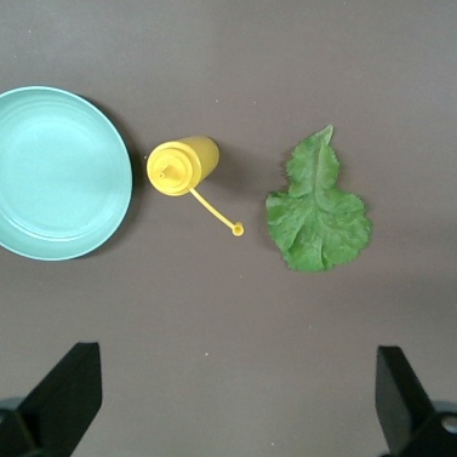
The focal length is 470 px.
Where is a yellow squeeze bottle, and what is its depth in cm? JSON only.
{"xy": [181, 164], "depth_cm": 39.5}
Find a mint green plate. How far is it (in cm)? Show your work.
Location: (44, 167)
Edges: (44, 86), (44, 260)
Size in pixels = 260 − 86 = 174 px
Actual size ≈ 19.9 cm
Depth = focal length × actual size ÷ size in pixels = 470 × 19.9 ÷ 174 = 53.8 cm
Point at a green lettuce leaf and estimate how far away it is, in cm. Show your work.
Location: (318, 222)
Edges: (292, 158), (335, 264)
Size in pixels = √((335 − 292)² + (264 − 158)²) = 114 px
Actual size ≈ 13.8 cm
Depth = focal length × actual size ÷ size in pixels = 470 × 13.8 ÷ 114 = 56.9 cm
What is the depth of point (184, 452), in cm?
61.3
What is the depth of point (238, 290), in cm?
57.2
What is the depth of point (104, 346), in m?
0.59
